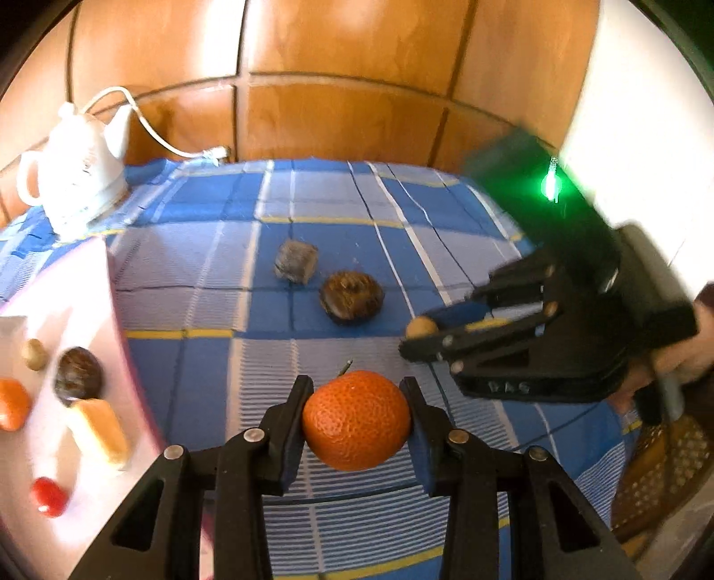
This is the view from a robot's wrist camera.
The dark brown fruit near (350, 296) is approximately 4.6 centimeters in width.
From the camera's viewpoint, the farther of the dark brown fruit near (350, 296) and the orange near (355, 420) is the dark brown fruit.
